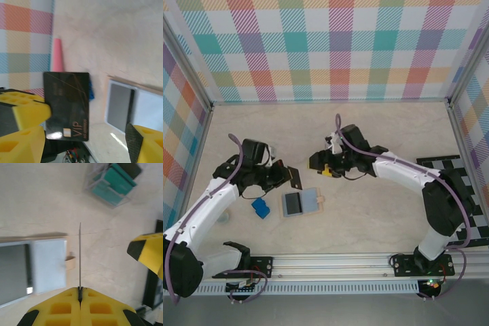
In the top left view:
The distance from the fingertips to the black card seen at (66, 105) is 6.4cm.
